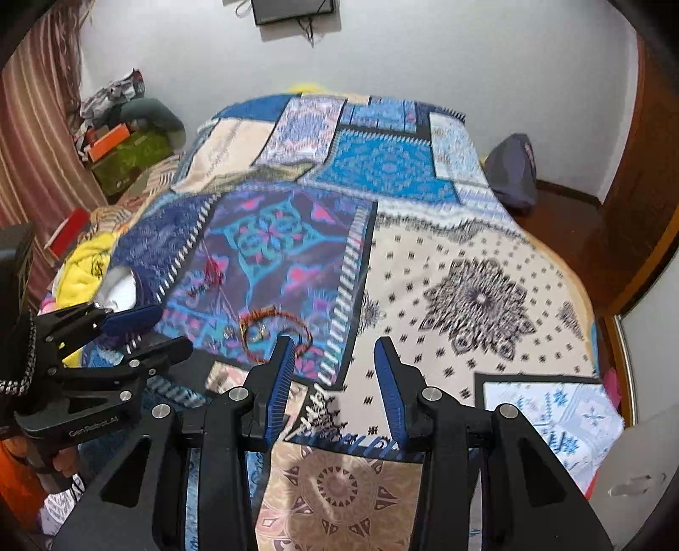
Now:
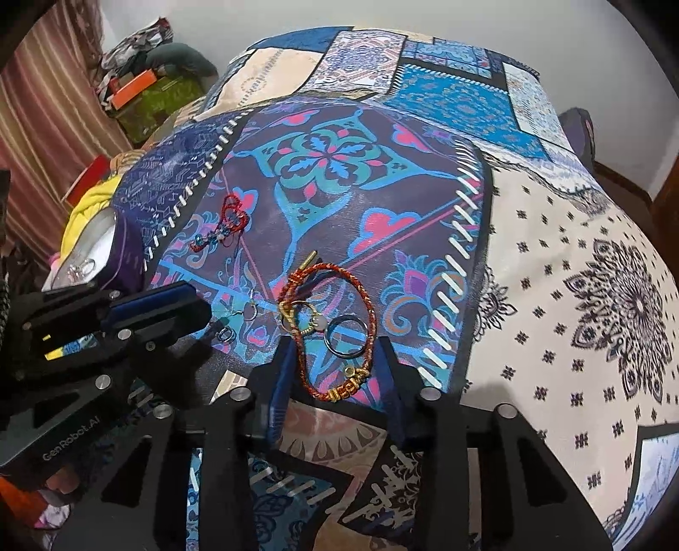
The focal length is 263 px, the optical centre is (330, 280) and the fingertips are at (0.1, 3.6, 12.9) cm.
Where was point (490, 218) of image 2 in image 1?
[368, 262]
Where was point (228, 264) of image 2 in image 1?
[212, 303]
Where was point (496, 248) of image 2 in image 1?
[372, 279]
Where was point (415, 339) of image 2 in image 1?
[321, 336]
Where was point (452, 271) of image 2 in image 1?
[342, 296]
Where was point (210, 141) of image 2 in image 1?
[192, 219]
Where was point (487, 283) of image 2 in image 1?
[365, 300]
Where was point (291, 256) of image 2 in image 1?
[250, 297]
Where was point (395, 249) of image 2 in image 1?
[307, 287]
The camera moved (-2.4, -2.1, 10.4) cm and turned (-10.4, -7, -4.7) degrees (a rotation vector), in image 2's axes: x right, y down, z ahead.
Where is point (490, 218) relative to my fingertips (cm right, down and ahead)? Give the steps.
Same point in image 1: (368, 262)
Lens distortion: too large to triangulate
Depth: about 12.7 cm
Right of the camera: about 9.1 cm
Down from the camera: about -3.5 cm
Offset = (right, down, depth) - fingertips = (9.1, -3.5, 12.7) - (0.1, 3.6, 12.9) = (9.0, -7.1, -0.2) cm
Between the fingers? no
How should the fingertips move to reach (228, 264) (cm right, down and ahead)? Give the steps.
Same point in image 1: (212, 303)
Lens distortion: too large to triangulate
Depth: about 15.1 cm
Right of the camera: about -6.3 cm
Down from the camera: about -0.9 cm
Offset = (right, down, depth) - fingertips = (-6.3, -0.9, 15.1) - (0.1, 3.6, 12.9) = (-6.4, -4.5, 2.2) cm
Between the fingers? no
